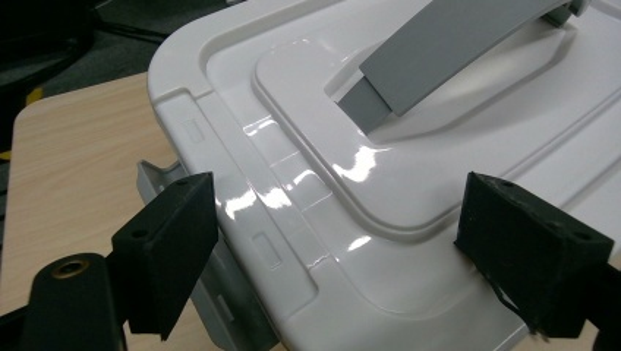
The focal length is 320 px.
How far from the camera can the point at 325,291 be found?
0.090 meters

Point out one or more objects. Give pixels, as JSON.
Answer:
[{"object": "grey latch", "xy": [157, 179]}, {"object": "white lid", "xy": [381, 182]}]

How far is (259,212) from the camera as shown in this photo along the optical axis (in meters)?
0.101

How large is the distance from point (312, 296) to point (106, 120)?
0.295 metres

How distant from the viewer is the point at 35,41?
1243 mm

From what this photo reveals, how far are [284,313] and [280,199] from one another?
0.035 metres

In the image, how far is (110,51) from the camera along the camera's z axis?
132.7 cm

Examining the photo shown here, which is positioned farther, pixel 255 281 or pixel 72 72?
pixel 72 72

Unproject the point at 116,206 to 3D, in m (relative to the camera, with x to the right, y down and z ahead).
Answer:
(-0.153, 0.025, 0.249)

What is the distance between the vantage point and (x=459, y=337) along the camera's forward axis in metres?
0.087

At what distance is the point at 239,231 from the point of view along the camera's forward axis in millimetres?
97

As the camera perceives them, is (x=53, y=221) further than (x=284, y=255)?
Yes

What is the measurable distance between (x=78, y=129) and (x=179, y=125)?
235mm

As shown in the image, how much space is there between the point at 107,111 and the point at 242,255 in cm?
28.3

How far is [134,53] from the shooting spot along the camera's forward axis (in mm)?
1321

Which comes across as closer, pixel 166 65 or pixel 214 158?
pixel 214 158

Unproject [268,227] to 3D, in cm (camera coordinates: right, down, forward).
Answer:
(-1.3, 1.6, 9.9)

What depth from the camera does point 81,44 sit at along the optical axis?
1.311 m
